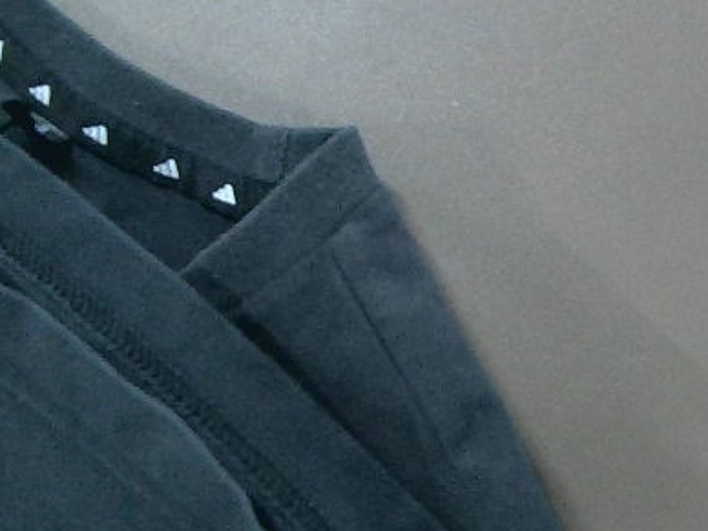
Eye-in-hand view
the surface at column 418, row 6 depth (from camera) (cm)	21
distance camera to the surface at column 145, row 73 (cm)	22
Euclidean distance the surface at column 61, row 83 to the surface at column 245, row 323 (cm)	8
